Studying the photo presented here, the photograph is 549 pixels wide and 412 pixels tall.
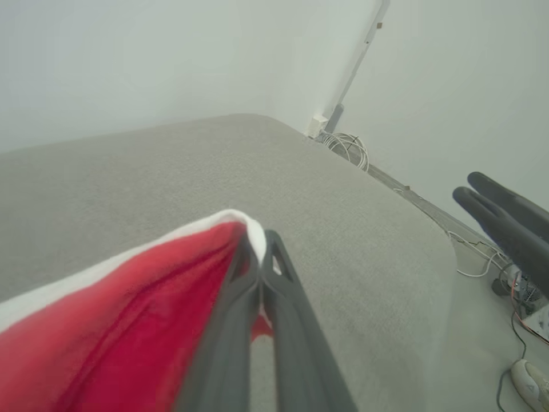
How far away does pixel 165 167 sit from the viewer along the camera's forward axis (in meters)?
0.366

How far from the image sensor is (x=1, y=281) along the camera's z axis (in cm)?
18.3

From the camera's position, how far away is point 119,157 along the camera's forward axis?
1.152ft

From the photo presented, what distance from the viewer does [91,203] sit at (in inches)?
10.64

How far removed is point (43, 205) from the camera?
9.71 inches

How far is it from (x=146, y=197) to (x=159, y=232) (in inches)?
2.25

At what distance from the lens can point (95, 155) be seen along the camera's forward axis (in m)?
0.335

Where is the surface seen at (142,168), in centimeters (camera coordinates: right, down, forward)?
(-16.6, -4.7, 34.8)

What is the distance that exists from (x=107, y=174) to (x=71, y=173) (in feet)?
0.116

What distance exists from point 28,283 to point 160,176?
187 millimetres

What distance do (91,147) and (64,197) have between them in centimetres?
10.7

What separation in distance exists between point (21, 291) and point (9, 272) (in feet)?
0.066

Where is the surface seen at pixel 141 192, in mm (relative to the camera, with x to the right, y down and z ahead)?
(-150, -15, 310)

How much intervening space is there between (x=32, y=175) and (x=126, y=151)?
0.374 ft

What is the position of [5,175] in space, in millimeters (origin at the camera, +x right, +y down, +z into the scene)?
(-265, -31, 259)

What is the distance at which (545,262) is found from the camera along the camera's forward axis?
133mm

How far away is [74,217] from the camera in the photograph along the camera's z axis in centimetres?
25.0

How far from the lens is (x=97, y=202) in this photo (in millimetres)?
274
